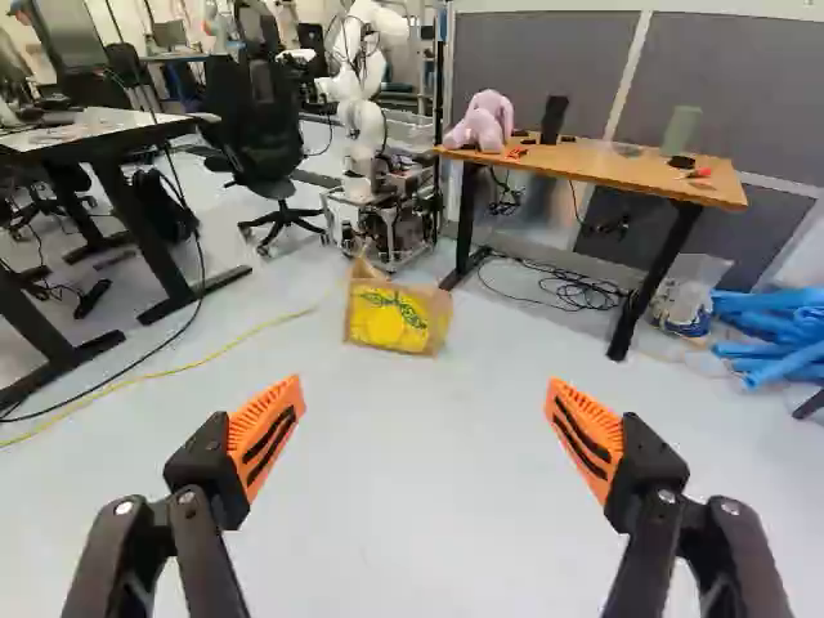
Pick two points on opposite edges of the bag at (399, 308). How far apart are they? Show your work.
Physical size: about 43.6 cm
Edges: (348, 298), (451, 320)
Size in the image = sqrt((451 - 348)^2 + (320 - 298)^2) = 105 px
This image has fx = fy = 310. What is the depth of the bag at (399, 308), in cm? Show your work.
Depth = focal length * physical size / size in the image = 310 * 43.6 / 105 = 128.7 cm
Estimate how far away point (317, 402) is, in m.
1.16
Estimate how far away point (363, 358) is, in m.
1.32
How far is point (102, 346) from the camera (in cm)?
132.4
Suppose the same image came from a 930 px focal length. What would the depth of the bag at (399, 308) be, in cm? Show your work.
Depth = focal length * physical size / size in the image = 930 * 43.6 / 105 = 386.2 cm
